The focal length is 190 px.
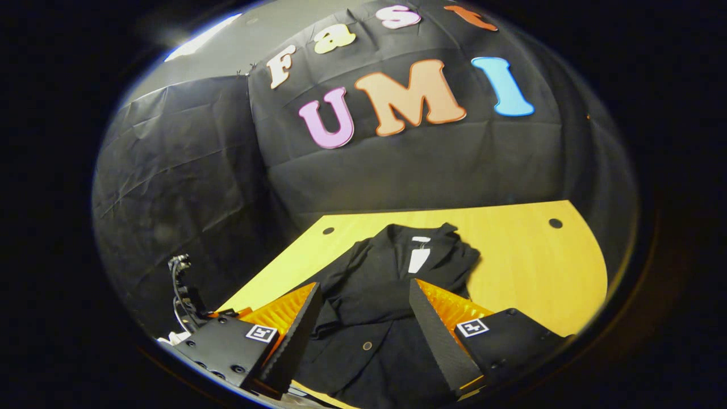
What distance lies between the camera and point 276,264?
0.622 m

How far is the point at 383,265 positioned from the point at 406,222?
0.773 ft

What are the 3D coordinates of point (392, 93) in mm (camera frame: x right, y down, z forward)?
(122, -547, 539)

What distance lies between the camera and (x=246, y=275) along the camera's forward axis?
3.164 feet

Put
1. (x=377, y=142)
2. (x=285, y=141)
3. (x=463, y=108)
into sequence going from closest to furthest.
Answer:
(x=463, y=108), (x=377, y=142), (x=285, y=141)

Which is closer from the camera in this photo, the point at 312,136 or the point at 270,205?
the point at 312,136

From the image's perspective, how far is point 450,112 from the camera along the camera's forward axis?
501mm

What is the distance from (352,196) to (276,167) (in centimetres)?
54.2

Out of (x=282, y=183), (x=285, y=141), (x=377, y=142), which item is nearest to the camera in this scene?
(x=377, y=142)

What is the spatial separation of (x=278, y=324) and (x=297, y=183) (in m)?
1.030

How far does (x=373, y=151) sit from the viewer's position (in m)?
0.723

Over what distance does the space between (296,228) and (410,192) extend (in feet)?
2.798

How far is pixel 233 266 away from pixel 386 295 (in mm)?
982

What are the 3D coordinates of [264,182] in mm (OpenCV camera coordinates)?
(-658, -310, 1144)

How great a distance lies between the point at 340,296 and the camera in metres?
0.407

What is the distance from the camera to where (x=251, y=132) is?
958 millimetres

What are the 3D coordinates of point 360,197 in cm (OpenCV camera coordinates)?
(0.1, -13.2, 88.5)

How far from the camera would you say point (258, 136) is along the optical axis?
94.6 cm

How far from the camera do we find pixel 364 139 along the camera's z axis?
0.703m

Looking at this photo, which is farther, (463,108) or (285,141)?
(285,141)

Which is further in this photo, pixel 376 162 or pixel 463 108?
pixel 376 162

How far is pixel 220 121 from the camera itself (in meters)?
0.766

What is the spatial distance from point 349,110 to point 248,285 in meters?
0.854
